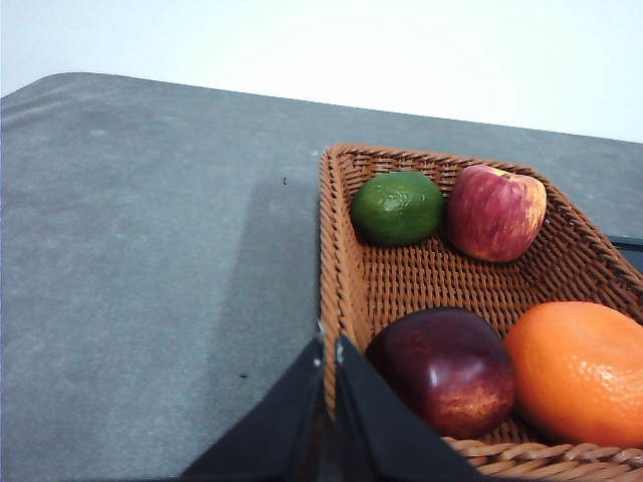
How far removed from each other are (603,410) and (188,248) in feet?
0.919

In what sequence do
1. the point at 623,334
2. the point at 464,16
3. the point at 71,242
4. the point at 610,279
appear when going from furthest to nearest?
the point at 464,16 > the point at 71,242 > the point at 610,279 > the point at 623,334

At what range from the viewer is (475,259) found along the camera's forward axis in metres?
0.369

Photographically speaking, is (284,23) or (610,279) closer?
(610,279)

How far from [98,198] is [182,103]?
274mm

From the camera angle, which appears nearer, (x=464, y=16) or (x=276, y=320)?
(x=276, y=320)

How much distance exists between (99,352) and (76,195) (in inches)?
7.40

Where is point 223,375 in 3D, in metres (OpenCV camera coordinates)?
(-0.062, 0.075, 0.255)

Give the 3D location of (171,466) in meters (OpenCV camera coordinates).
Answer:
(-0.074, 0.103, 0.208)

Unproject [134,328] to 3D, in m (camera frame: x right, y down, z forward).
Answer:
(-0.120, 0.053, 0.274)

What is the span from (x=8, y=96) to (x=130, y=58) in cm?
17.4

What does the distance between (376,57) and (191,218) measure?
1.385 feet

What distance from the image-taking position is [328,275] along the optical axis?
0.239 metres

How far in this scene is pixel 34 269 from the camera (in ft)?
1.000

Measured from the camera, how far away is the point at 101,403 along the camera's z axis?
0.755 feet

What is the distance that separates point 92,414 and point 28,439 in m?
0.028

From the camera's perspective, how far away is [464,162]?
407 millimetres

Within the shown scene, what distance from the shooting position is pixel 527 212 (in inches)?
12.99

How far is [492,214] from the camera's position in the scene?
1.081 ft

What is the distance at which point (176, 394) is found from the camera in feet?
0.791

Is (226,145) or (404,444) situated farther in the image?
(226,145)

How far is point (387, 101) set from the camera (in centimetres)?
70.9

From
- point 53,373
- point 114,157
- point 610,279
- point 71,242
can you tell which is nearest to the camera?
point 53,373
